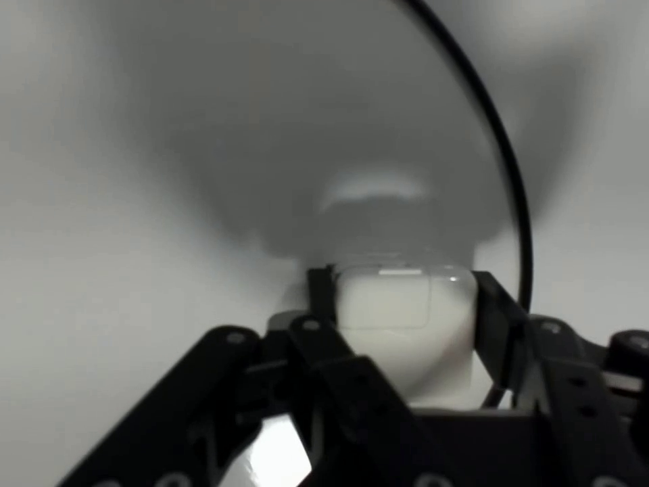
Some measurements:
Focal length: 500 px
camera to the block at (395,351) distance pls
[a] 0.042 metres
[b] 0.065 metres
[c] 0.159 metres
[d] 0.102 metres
[c] 0.159 metres
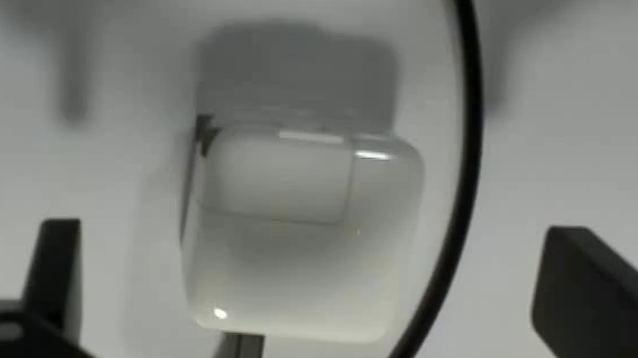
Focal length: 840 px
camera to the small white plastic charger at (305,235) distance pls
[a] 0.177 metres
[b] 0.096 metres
[a] 0.177 metres
